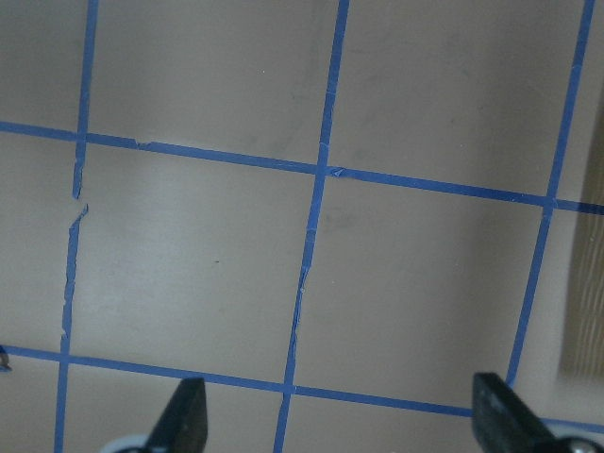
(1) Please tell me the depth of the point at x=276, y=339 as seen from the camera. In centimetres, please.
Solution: 46.9
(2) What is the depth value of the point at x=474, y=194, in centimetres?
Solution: 44.7
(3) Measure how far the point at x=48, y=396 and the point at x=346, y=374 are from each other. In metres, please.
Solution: 0.330
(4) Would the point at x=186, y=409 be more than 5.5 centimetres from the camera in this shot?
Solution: yep
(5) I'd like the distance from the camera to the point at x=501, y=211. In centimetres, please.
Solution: 44.9
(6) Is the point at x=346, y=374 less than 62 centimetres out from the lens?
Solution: yep
